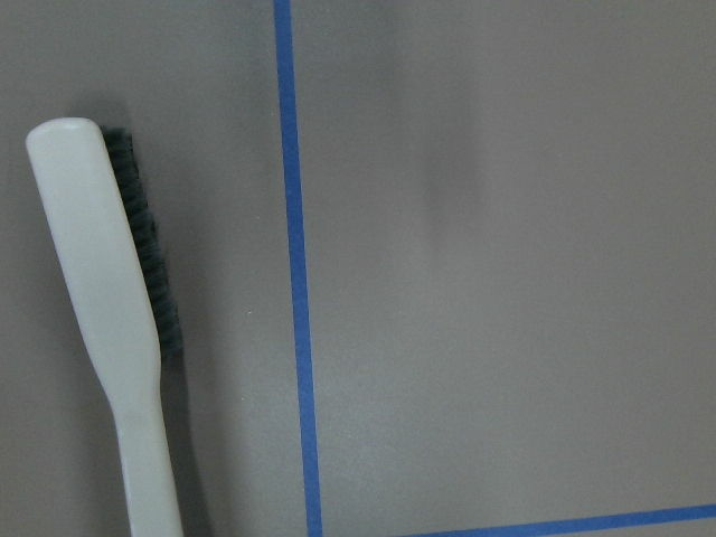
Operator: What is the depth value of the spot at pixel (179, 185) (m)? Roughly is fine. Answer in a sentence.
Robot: From the viewpoint of this photo, the spot at pixel (179, 185) is 0.32 m away.
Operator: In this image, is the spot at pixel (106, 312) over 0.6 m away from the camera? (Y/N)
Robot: N
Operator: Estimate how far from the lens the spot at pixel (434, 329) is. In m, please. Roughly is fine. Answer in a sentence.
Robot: The camera is separated from the spot at pixel (434, 329) by 0.34 m.
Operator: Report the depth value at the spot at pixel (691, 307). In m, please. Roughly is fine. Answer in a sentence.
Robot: The z-distance from the camera to the spot at pixel (691, 307) is 0.35 m.
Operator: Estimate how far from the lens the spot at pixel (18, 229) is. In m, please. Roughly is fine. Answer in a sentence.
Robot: The z-distance from the camera to the spot at pixel (18, 229) is 0.31 m.
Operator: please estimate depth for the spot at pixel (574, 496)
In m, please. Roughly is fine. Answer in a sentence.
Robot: The spot at pixel (574, 496) is at a depth of 0.36 m.
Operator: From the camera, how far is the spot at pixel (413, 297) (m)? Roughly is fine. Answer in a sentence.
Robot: The spot at pixel (413, 297) has a depth from the camera of 0.33 m.
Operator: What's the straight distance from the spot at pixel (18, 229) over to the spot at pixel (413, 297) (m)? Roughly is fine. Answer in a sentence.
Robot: Measured point to point, the spot at pixel (18, 229) and the spot at pixel (413, 297) are 0.25 m apart.
